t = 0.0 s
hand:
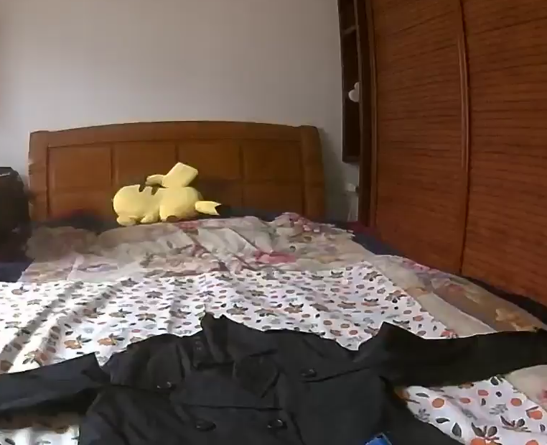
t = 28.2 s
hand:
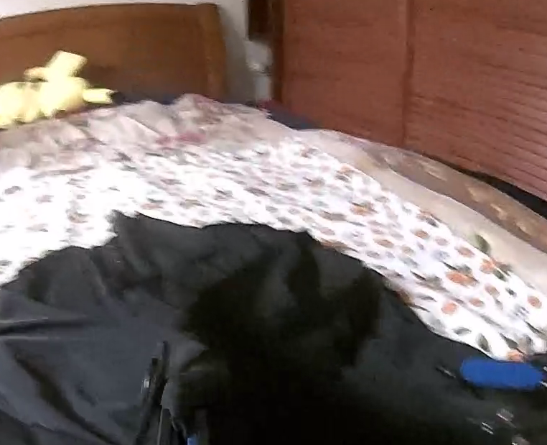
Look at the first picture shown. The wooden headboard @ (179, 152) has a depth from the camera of 2.18 m.
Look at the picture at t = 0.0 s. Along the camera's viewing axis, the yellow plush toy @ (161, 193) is 1.99 m out.
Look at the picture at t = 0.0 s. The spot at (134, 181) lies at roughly 2.10 m from the camera.
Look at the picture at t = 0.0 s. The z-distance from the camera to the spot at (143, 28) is 2.13 m.
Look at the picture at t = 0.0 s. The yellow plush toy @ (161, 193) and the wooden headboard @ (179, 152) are 0.29 m apart.
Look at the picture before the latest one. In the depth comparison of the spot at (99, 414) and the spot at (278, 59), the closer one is the spot at (99, 414).
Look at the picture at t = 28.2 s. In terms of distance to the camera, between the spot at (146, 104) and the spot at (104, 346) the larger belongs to the spot at (146, 104).
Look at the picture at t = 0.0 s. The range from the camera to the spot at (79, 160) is 2.04 m.
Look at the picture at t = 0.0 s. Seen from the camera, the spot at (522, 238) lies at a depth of 1.12 m.
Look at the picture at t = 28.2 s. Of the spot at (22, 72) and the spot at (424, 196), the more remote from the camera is the spot at (22, 72).
